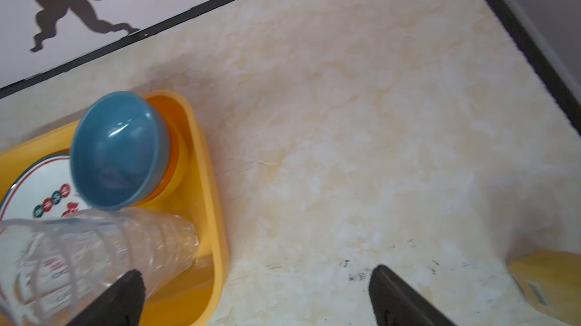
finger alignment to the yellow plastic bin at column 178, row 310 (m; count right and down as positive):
(-0.085, 0.186)
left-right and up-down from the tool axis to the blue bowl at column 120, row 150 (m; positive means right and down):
(-0.158, 0.042)
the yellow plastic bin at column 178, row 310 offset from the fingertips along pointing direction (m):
0.097
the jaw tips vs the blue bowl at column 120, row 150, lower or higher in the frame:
lower
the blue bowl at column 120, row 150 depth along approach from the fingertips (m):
0.187
